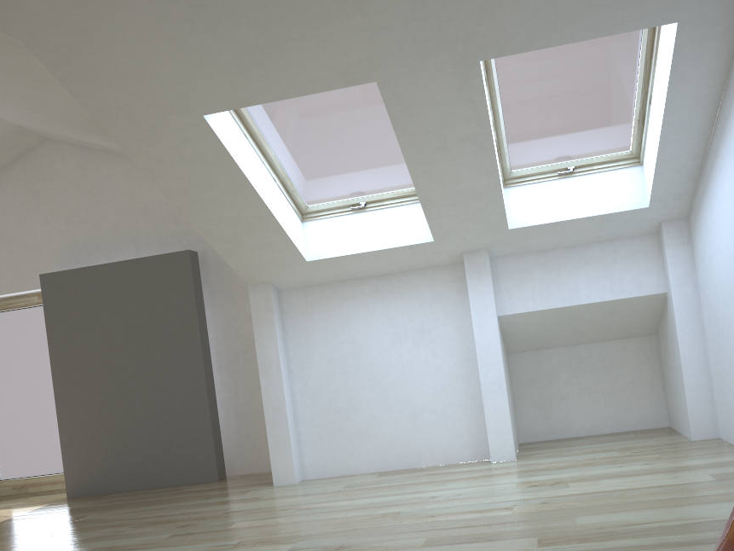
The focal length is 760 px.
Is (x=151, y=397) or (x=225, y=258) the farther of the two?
(x=151, y=397)

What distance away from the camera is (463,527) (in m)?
3.83

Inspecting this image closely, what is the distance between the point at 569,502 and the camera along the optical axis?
405 cm

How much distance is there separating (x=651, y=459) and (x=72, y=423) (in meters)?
5.49

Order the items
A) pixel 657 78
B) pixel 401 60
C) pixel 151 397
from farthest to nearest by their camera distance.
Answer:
pixel 151 397 → pixel 657 78 → pixel 401 60

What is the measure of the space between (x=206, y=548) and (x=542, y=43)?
336cm

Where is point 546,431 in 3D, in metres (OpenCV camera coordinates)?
(1.66, 1.44, 6.84)

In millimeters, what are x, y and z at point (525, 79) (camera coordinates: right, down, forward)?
(1027, -1257, 4969)

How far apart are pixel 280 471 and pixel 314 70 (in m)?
3.46

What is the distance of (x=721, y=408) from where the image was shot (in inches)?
213

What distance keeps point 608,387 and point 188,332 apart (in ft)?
13.1

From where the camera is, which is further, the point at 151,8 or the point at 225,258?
the point at 225,258

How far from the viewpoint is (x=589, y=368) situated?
22.3ft

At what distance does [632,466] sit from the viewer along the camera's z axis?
491cm

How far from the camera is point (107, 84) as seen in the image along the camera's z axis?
4359mm

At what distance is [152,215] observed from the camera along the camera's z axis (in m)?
7.91

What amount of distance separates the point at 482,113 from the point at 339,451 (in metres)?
3.17

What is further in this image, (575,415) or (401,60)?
(575,415)

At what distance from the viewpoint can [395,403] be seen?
20.8ft

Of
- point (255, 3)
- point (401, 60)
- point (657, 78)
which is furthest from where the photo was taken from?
point (657, 78)

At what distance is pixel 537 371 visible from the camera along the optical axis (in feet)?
22.7

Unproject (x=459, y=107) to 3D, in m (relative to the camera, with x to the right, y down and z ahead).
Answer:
(0.56, -1.00, 4.59)

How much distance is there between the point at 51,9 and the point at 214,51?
0.78m
